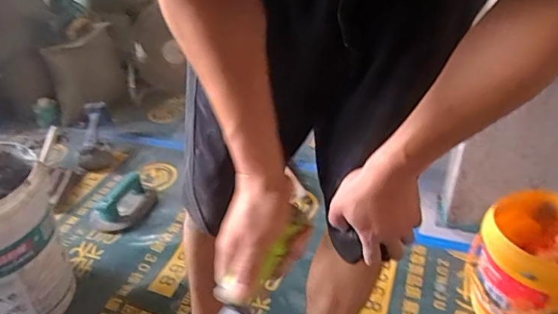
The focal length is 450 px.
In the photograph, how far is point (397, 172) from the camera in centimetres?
51.4

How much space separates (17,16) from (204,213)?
1606 millimetres

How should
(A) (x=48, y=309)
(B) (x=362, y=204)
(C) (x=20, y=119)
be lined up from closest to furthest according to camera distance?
(B) (x=362, y=204), (A) (x=48, y=309), (C) (x=20, y=119)

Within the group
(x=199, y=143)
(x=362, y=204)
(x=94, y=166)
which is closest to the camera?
(x=362, y=204)

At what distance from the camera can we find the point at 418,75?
0.539 meters

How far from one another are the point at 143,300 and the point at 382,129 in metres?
0.769

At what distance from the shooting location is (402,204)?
21.73 inches

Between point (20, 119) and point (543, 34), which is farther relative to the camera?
point (20, 119)

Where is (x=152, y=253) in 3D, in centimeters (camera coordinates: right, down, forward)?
(-34.5, 26.4, 117.6)

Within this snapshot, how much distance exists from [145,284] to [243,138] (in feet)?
2.673

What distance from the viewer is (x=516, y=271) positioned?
879mm

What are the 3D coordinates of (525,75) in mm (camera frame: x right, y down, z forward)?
(193, -64, 388)

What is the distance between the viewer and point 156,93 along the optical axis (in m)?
1.985

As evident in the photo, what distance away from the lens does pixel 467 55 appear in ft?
1.383

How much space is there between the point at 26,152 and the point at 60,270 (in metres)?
0.287

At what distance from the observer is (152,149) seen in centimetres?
162.3

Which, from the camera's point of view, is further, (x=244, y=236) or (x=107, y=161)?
(x=107, y=161)

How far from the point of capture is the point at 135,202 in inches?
53.57

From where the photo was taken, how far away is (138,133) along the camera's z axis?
1.798 m

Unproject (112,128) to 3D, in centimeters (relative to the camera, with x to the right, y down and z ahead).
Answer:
(-69.1, -11.7, 179.5)

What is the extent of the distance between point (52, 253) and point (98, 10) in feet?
5.003

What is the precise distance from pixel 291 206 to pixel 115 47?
177.1cm

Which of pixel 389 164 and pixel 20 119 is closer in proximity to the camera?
pixel 389 164
